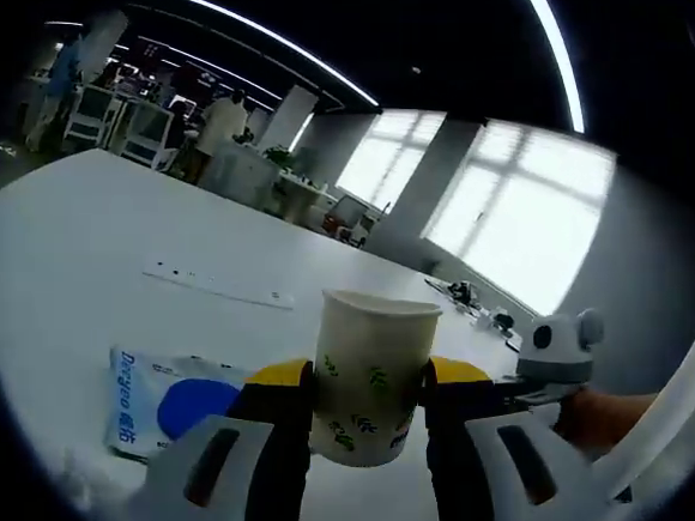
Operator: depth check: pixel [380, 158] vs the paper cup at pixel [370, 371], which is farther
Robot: pixel [380, 158]
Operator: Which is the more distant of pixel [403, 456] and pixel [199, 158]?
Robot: pixel [199, 158]
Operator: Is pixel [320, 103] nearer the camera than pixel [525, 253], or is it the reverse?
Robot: pixel [525, 253]
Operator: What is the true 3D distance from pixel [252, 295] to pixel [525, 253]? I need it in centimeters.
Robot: 234.1 cm
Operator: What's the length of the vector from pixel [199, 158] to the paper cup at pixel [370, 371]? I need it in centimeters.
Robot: 278.5 cm
